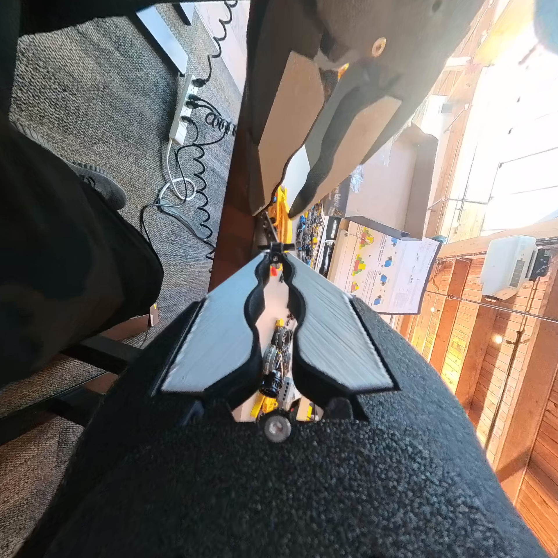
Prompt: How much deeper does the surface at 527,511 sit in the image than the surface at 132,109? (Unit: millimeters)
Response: 2011 millimetres.

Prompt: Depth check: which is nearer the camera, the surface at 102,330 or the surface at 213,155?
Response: The surface at 102,330.

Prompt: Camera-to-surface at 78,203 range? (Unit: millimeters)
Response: 170 millimetres.

